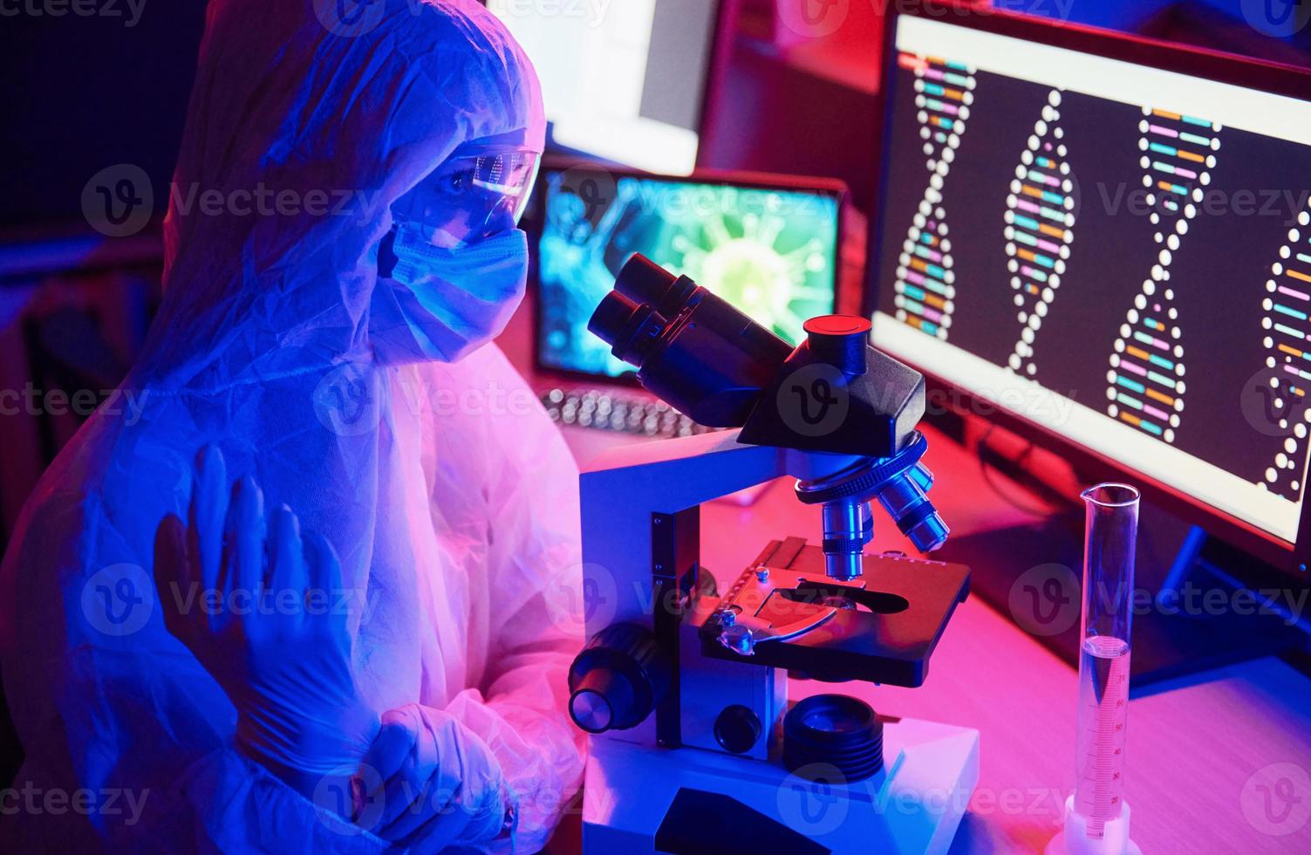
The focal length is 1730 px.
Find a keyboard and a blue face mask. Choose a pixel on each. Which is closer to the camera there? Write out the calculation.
Keyboard: pixel (619, 413), depth ~ 170.1 cm
Blue face mask: pixel (458, 289), depth ~ 120.9 cm
Depths: 120.9 < 170.1
Closer to the camera: blue face mask
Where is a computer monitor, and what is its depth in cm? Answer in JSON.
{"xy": [683, 239], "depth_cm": 168.8}
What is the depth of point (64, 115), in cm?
172.4
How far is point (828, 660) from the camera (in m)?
1.11
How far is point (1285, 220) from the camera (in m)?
1.19
